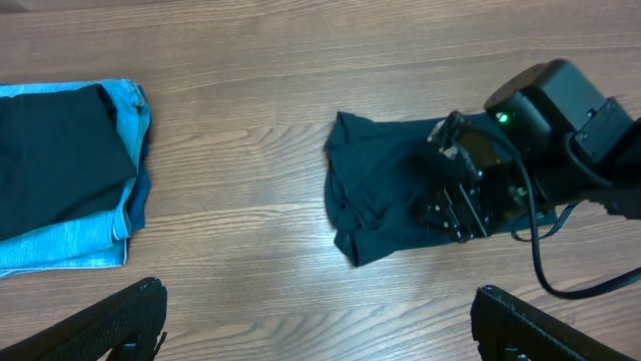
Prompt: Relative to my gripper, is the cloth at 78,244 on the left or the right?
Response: Left

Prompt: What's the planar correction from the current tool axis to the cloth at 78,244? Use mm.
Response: Left 305 millimeters, down 177 millimeters

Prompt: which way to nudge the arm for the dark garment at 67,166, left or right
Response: Left

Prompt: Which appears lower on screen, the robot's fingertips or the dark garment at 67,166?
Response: The robot's fingertips

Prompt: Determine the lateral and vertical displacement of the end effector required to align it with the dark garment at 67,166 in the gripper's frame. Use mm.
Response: Left 299 millimeters, down 80 millimeters

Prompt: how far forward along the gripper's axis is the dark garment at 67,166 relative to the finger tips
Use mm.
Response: 276 millimeters

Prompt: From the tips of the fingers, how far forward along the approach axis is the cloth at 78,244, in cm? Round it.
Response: 26 centimeters

